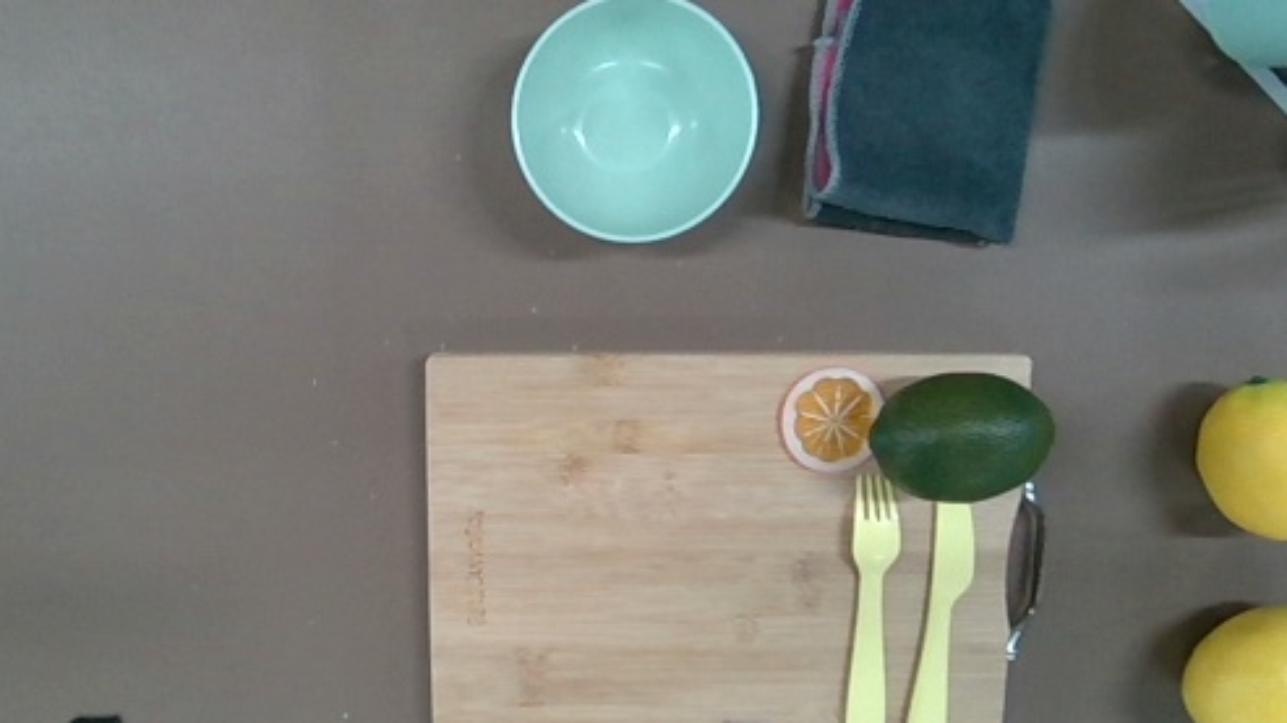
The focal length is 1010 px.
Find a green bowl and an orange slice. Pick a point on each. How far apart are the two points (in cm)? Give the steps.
Green bowl: at (635, 113), depth: about 53.3 cm
Orange slice: at (826, 416), depth: about 54.7 cm
Offset across the image: about 19.2 cm
Depth offset = 54.7 - 53.3 = 1.4 cm
Straight-line distance = sqrt(offset across the image^2 + depth offset^2) = sqrt(19.2^2 + 1.4^2) = 19.3 cm
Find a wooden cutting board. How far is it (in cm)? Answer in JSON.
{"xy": [640, 572], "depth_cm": 57.0}
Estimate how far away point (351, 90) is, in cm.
54.8
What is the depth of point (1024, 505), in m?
0.56
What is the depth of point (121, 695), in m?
0.61
